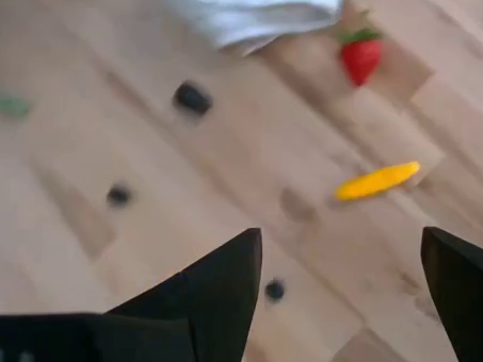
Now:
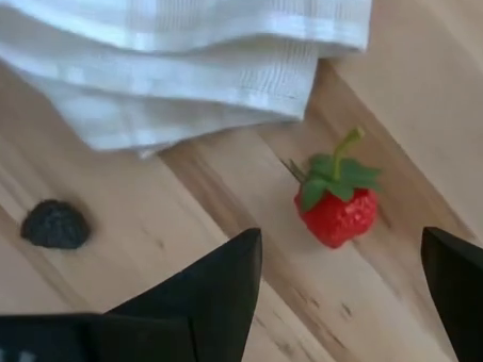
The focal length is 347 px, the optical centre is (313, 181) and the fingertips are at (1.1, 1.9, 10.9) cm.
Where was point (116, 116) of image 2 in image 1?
[237, 21]
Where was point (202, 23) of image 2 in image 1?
out of view
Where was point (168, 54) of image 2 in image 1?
out of view
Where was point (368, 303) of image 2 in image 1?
[385, 121]
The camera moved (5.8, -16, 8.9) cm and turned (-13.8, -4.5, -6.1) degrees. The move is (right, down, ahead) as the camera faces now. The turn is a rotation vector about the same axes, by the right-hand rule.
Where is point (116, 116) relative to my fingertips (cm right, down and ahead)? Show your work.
In image 1: (237, 21)
Lens distortion: small
Corrected for the turn = (237, 21) rotated by (13.8, 4.5, 6.1) degrees = (280, -100)
Disparity in y = -100 − 116 = -216 px
Pixels from centre = -100 − 181 = -281 px
Depth = (focal length × move down − pixels from centre × move ahead) / disparity = (347 × (-16) − (-281) × 8.9) / (-216) = (-5552 − (-2500.9)) / (-216) = -3051.1 / (-216) = 14.1 cm
Right of the camera = (x − centre x) × depth / focal length = (116 − 313) × 14.1 / 347 = -8.0 cm
Down from the camera = (y − centre y) × depth / focal length = (116 − 181) × 14.1 / 347 = -2.6 cm
From the fingertips = (right, down, depth) − fingertips = (-8.0, -2.6, 14.1) − (1.1, 1.9, 10.9) = (-9.1, -4.5, 3.2) cm
Between the fingers? no
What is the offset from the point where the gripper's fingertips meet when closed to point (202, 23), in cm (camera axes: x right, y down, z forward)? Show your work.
In image 1: out of view, so can't triangulate
Depth ≈ 12.4 cm
Right of the camera = (x − centre x) × depth / focal length = (202 − 313) × 12.4 / 347 = -4.0 cm
Down from the camera = (y − centre y) × depth / focal length = (23 − 181) × 12.4 / 347 = -5.6 cm
From the fingertips = (right, down, depth) − fingertips = (-4.0, -5.6, 12.4) − (1.1, 1.9, 10.9) = (-5.1, -7.5, 1.5) cm
Between the fingers? no
